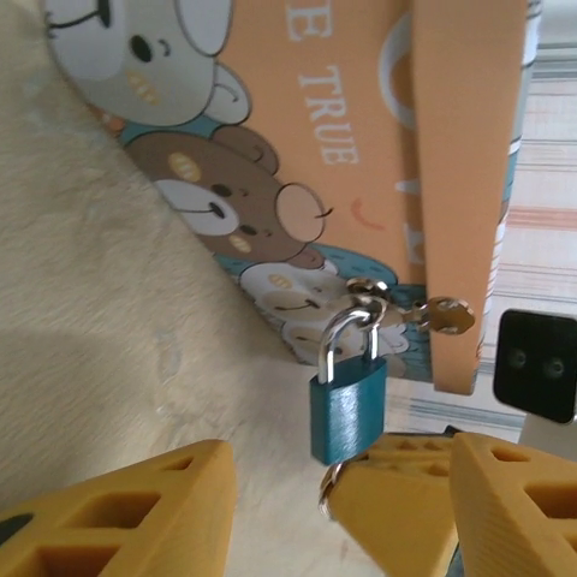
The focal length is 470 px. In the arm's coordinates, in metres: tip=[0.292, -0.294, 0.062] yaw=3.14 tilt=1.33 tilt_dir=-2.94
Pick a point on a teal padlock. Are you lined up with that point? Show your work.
Teal padlock: pixel (348, 415)
Going straight down, the gripper lands at: (135, 429)
Error right in the picture ≈ 0.027 m
Error up in the picture ≈ -0.005 m, after correcting for the viewing angle (in raw pixels, the point is above the landing spot)
Picture right, in the arm's axes = (cos(yaw), sin(yaw)) = (cos(3.14), sin(3.14)) = (-1.000, 0.002)
Picture up, in the arm's axes = (-sin(yaw), cos(yaw)) = (-0.002, -1.000)
Move = error right · picture right + error up · picture up = 0.027 · (-1.000, 0.002) + (-0.005) · (-0.002, -1.000) = (-0.027, 0.005) m
Target = tip + move = (0.292, -0.294) + (-0.027, 0.005) = (0.265, -0.289) m
Distance to move = √((-0.027)² + 0.005²) = 0.027 m
Lined up (within 0.02 m)? 0.027 ≥ 0.02, so no
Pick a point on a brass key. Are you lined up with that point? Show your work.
Brass key: pixel (447, 315)
Going straight down, the gripper lands at: (135, 429)
Error right in the picture ≈ 0.045 m
Error up in the picture ≈ 0.018 m
Picture right, in the arm's axes = (cos(yaw), sin(yaw)) = (cos(3.14), sin(3.14)) = (-1.000, 0.002)
Picture up, in the arm's axes = (-sin(yaw), cos(yaw)) = (-0.002, -1.000)
Move = error right · picture right + error up · picture up = 0.045 · (-1.000, 0.002) + 0.018 · (-0.002, -1.000) = (-0.045, -0.018) m
Target = tip + move = (0.292, -0.294) + (-0.045, -0.018) = (0.247, -0.312) m
Distance to move = √((-0.045)² + (-0.018)²) = 0.048 m
Lined up (within 0.02 m)? 0.048 ≥ 0.02, so no
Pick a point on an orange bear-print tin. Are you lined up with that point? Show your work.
Orange bear-print tin: pixel (316, 144)
Going straight down, the gripper lands at: (135, 429)
Error right in the picture ≈ 0.006 m
Error up in the picture ≈ 0.060 m
Picture right, in the arm's axes = (cos(yaw), sin(yaw)) = (cos(3.14), sin(3.14)) = (-1.000, 0.002)
Picture up, in the arm's axes = (-sin(yaw), cos(yaw)) = (-0.002, -1.000)
Move = error right · picture right + error up · picture up = 0.006 · (-1.000, 0.002) + 0.060 · (-0.002, -1.000) = (-0.006, -0.060) m
Target = tip + move = (0.292, -0.294) + (-0.006, -0.060) = (0.286, -0.354) m
Distance to move = √((-0.006)² + (-0.060)²) = 0.060 m
Lined up (within 0.02 m)? 0.060 ≥ 0.02, so no
